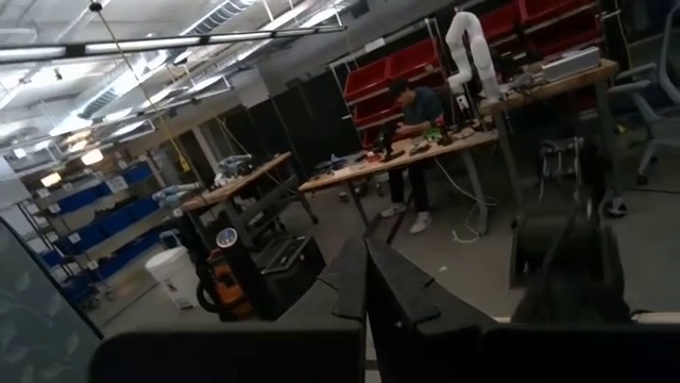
What's the depth to pixel 300,135? Roughly is fine.
Answer:
457 cm
Using depth, how far is pixel 425,268 from pixel 276,281? Roughly is fine.
Answer:
109 cm
Pixel 276,281 and pixel 62,117: how much farther off is the second one? Roughly is fine.
Answer:
257 cm
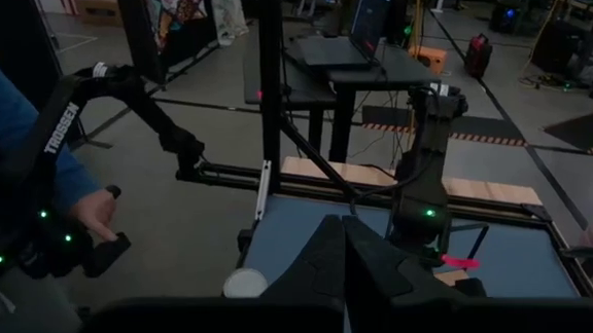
What's the depth to pixel 514,89? Roughly is fine.
Answer:
375 cm
Using depth, how far is pixel 196,50 from pixel 121,26? Roughly is fine.
Answer:
174 cm
Pixel 336,212 and pixel 194,218: how much farther off is the second one? Roughly is fine.
Answer:
115 cm
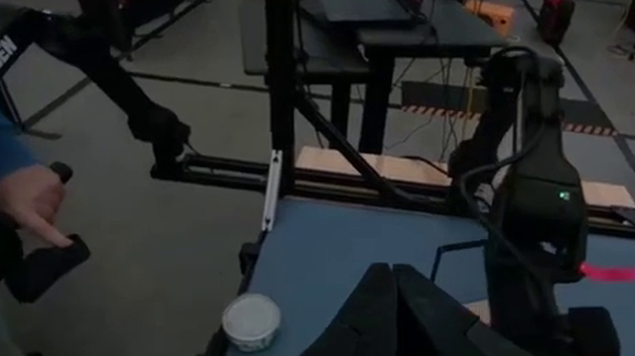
What's the depth to pixel 482,154? Roughly is fine.
Answer:
74 cm
Using depth, how far is pixel 192,87 from pixel 318,211? Roughly is fine.
Answer:
252 cm
Pixel 254,75 and pixel 192,87: how much farther off is the second one? Roughly is fine.
Answer:
191 cm
